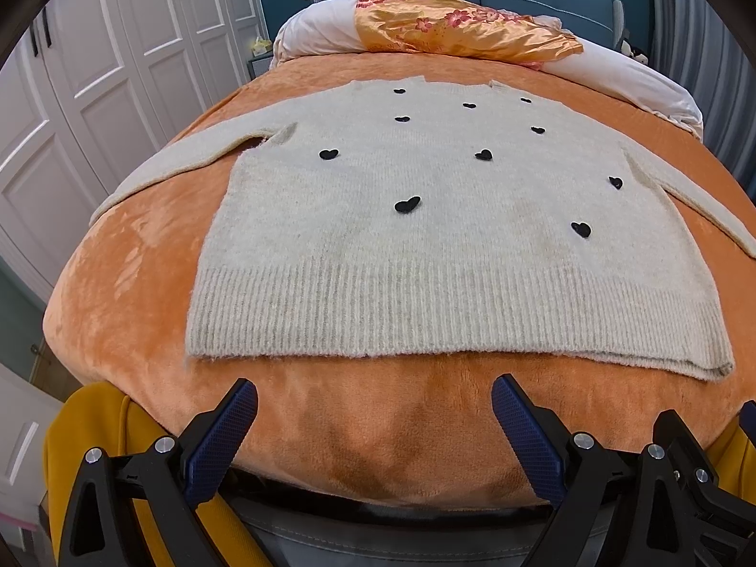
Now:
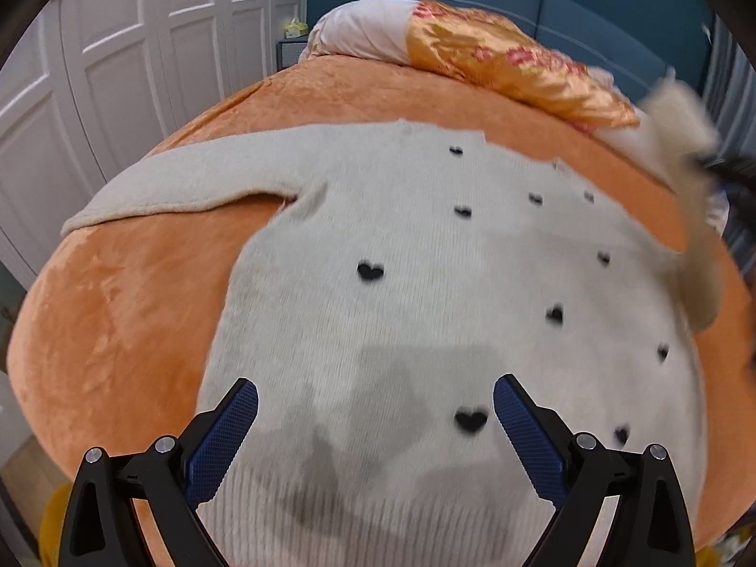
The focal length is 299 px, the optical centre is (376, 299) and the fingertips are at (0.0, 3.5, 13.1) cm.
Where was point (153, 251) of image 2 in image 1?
[172, 194]
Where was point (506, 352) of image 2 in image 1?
[441, 176]
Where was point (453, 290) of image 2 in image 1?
[392, 153]
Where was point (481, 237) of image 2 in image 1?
[416, 128]
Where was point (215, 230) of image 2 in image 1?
[219, 171]
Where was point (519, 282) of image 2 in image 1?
[450, 144]
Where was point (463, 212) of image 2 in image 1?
[402, 119]
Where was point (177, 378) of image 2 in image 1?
[191, 244]
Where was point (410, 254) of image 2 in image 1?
[359, 144]
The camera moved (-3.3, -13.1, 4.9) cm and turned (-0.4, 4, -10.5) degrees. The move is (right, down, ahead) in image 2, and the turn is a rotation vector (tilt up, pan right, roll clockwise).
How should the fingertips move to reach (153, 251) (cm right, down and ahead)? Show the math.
Match in image 1: (172, 194)
Lens distortion: too large to triangulate
Depth by eye ≈ 22.5 cm
Right of the camera ≈ -21.4 cm
Down from the camera ≈ -4.6 cm
Offset = (right, down, depth) - fingertips = (-21.4, -4.6, 22.5) - (0.0, 3.5, 13.1) = (-21.4, -8.1, 9.4) cm
Between the fingers? no
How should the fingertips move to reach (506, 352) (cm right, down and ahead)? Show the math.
Match in image 1: (441, 176)
Lens distortion: too large to triangulate
Depth by eye ≈ 18.7 cm
Right of the camera ≈ 8.9 cm
Down from the camera ≈ 3.6 cm
Offset = (right, down, depth) - fingertips = (8.9, 3.6, 18.7) - (0.0, 3.5, 13.1) = (8.9, 0.1, 5.6) cm
Between the fingers? no
